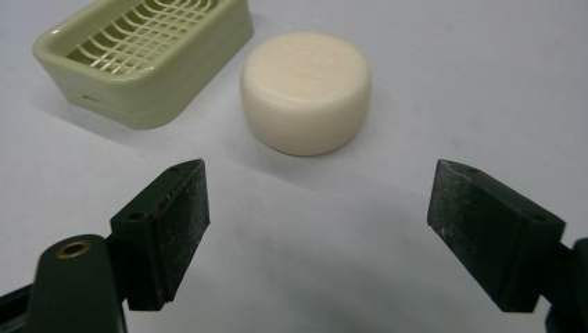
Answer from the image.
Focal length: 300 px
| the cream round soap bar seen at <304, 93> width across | 60 millimetres |
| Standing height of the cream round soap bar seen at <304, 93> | 37 millimetres |
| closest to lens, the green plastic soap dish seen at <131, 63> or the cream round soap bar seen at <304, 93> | the cream round soap bar |
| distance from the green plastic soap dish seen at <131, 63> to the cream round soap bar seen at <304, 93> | 123 millimetres |
